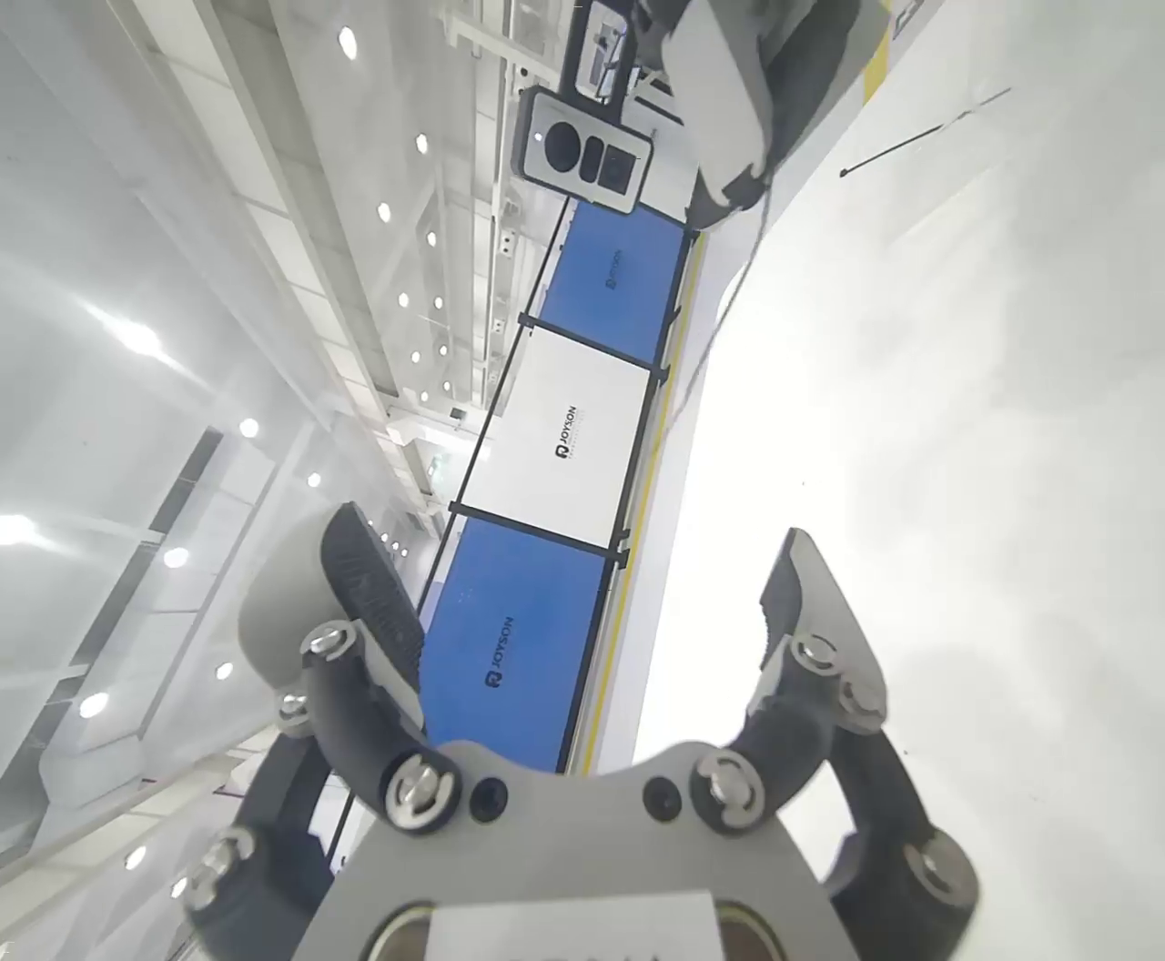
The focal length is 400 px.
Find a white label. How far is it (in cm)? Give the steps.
Position in the image: (649, 925)
Edge pixels: (430, 925), (717, 925)
Apparent size = 717 - 430 = 287 px
Real size ≈ 3.3 cm
Depth = focal length · real size / apparent size = 400 · 3.3 / 287 = 4.6 cm
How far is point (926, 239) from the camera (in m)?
0.28
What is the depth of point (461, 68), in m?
3.61
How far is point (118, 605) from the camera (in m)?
3.28
